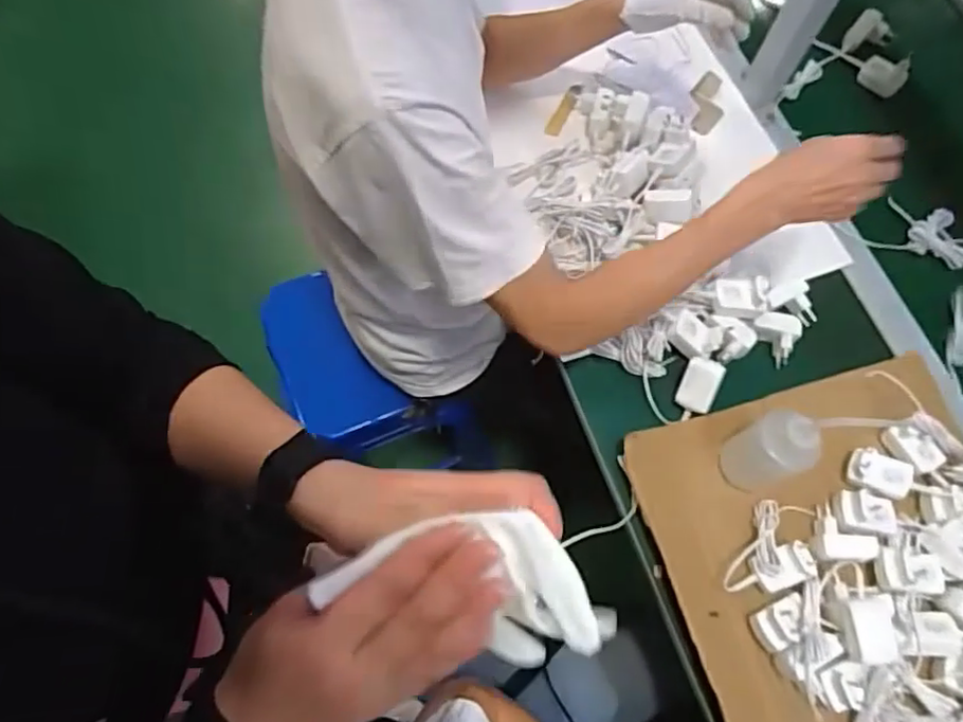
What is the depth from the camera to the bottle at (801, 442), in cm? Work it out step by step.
Edges: (720, 467), (903, 421)
Real span parallel to the image plane: about 18.6 cm
Span in the image = sqrt((903 - 720)^2 + (467 - 421)^2) = 189 px
Focal length: about 660 px
Distance = focal length * real span / span in the image = 660 * 18.6 / 189 = 65.0 cm
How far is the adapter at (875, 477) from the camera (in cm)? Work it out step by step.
Edges: (847, 461), (913, 484)
Real span parallel to the image plane: about 7.7 cm
Span in the image = sqrt((913 - 847)^2 + (484 - 461)^2) = 70 px
Distance = focal length * real span / span in the image = 660 * 7.7 / 70 = 72.6 cm
